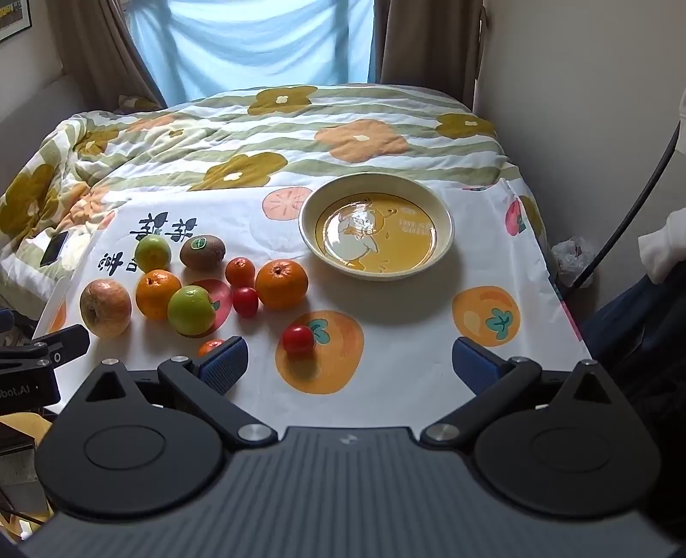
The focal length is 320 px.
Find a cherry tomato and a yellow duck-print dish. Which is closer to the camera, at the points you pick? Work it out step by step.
Cherry tomato: at (246, 301), depth ≈ 33.7 cm
Yellow duck-print dish: at (372, 225), depth ≈ 43.3 cm
Compare the depths: 33.7 < 43.3
Closer to the camera: cherry tomato
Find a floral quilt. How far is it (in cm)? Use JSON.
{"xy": [305, 136], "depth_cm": 96.2}
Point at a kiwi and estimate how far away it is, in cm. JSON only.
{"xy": [203, 253], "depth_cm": 36.8}
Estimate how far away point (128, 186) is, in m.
0.86
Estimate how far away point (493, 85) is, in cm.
114.8
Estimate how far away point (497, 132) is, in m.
1.20
